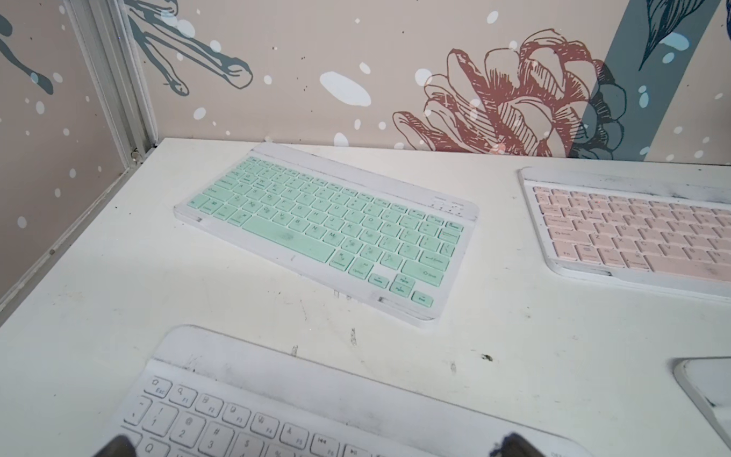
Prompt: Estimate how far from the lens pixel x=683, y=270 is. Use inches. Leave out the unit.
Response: 12

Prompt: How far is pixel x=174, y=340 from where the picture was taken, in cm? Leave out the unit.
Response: 21

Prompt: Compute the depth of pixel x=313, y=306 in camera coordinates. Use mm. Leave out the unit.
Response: 250

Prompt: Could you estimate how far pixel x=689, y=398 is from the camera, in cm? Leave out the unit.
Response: 23

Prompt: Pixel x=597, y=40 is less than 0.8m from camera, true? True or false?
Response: true

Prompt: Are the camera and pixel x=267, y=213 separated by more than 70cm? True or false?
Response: false

